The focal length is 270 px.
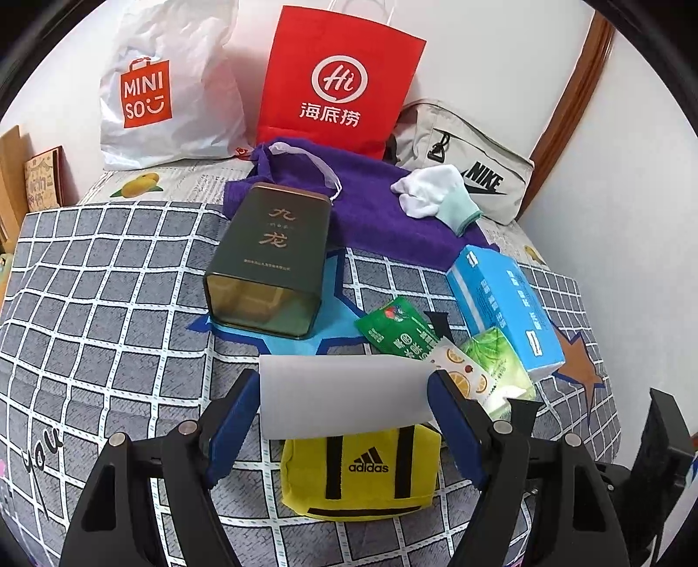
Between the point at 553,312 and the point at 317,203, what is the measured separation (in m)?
0.423

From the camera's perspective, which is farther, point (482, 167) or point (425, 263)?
point (482, 167)

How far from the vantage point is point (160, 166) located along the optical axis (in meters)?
0.304

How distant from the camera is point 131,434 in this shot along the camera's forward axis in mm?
120

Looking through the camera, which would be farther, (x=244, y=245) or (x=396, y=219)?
(x=396, y=219)

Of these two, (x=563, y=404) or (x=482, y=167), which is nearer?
(x=563, y=404)

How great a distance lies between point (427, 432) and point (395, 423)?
0.215 ft

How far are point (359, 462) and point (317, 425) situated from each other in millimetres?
66

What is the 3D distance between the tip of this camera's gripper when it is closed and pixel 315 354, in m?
0.080

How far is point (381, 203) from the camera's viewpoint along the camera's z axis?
1.214 feet

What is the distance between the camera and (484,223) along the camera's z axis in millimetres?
464

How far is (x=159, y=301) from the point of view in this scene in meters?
0.188

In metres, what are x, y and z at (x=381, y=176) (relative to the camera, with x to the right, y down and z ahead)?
(0.063, -0.215, 0.417)

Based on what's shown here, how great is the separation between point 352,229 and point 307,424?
21.3cm

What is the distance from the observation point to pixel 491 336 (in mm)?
205

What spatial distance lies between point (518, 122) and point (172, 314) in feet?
2.723

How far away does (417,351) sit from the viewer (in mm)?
218

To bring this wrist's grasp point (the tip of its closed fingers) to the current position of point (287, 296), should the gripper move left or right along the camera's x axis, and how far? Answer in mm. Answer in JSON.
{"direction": "left", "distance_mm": 36}

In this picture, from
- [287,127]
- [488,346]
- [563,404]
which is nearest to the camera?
[488,346]

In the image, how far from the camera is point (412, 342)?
22.3cm

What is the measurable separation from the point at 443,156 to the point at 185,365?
0.494 metres

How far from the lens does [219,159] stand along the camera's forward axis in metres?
0.352

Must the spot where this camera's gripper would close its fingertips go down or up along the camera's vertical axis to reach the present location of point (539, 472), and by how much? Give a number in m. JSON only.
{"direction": "down", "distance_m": 0.020}

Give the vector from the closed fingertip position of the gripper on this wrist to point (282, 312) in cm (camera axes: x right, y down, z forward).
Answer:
(-4.3, -2.8, 5.3)

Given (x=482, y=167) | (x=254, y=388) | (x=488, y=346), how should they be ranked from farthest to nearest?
1. (x=482, y=167)
2. (x=488, y=346)
3. (x=254, y=388)

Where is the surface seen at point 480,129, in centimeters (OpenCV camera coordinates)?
(26.6, -34.0, 39.4)

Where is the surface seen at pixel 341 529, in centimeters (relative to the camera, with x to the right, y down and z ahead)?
(-0.2, 14.8, 12.9)
